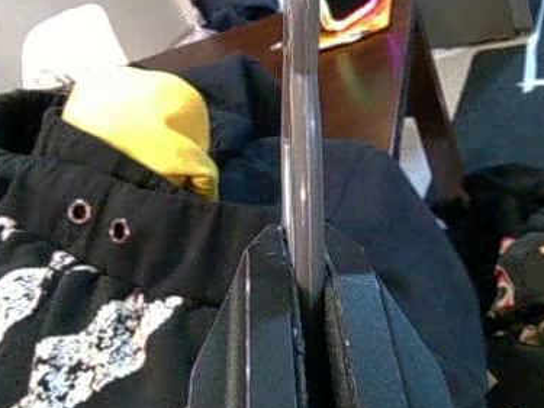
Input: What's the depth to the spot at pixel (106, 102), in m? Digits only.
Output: 0.354
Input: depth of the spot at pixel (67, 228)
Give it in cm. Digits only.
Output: 31.9
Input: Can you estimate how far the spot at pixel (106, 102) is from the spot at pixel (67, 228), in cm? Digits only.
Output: 8.3
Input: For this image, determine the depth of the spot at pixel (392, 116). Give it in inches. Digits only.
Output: 18.9
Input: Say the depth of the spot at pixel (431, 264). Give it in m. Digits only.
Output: 0.356
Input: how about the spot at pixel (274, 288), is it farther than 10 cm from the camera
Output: no
